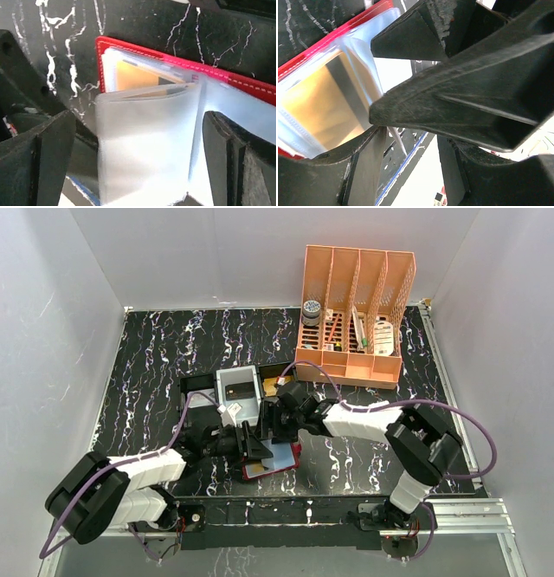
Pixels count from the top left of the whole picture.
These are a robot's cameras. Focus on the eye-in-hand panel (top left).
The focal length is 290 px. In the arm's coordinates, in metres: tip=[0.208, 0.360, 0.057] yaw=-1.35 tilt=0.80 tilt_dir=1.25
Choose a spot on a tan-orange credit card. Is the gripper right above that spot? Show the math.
Tan-orange credit card: at (137, 79)
Where the gripper would land: (154, 105)
Error right in the picture ≈ -0.028 m
Error up in the picture ≈ 0.000 m
Picture right, in the arm's axes = (cos(yaw), sin(yaw)) = (cos(-1.35), sin(-1.35)) = (0.219, -0.976)
Picture up, in the arm's axes = (-sin(yaw), cos(yaw)) = (0.976, 0.219)
Move = error right × picture right + error up × picture up = -0.028 × (0.219, -0.976) + 0.000 × (0.976, 0.219) = (-0.006, 0.027) m
New position = tip + move = (0.208, 0.360) + (-0.006, 0.027) = (0.202, 0.387) m
Distance to move = √((-0.006)² + 0.027²) = 0.028 m
Lined up (within 0.02 m)? 0.028 ≥ 0.02, so no
